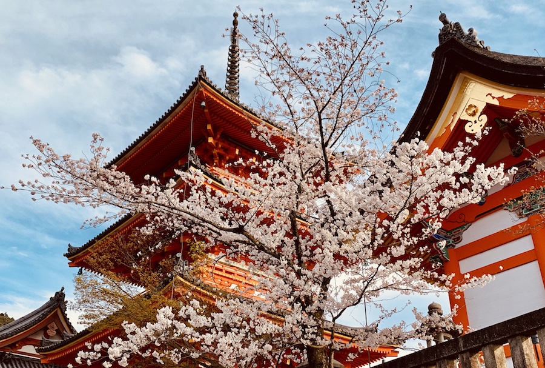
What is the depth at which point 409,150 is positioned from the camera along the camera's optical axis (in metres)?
6.50

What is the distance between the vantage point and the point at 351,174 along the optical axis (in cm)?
867

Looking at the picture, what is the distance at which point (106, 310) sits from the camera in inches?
441

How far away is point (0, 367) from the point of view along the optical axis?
17078 millimetres

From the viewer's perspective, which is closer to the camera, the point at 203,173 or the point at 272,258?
the point at 272,258

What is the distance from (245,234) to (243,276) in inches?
305

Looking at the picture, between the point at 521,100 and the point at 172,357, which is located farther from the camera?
the point at 172,357

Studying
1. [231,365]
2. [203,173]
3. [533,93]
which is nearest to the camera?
[533,93]

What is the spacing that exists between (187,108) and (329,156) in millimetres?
7917

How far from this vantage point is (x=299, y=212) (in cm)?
716

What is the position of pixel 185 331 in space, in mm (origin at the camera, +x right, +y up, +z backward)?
(-1507, -2562, -7742)

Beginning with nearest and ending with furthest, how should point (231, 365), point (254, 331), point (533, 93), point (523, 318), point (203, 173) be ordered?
point (523, 318)
point (533, 93)
point (231, 365)
point (254, 331)
point (203, 173)

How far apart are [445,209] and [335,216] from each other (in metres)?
1.60

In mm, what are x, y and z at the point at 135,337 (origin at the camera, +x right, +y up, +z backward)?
(-2106, -2362, -6855)

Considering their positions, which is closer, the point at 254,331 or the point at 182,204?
the point at 182,204

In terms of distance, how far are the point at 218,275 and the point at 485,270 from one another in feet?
27.0

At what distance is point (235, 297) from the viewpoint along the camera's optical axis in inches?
356

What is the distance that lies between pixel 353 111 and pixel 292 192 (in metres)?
1.82

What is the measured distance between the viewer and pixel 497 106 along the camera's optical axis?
6.64m

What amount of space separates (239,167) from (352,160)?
773 cm

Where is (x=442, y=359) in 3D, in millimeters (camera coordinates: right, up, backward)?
(1827, -1876, -4785)

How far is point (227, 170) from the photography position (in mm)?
15750

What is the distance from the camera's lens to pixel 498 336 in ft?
13.9
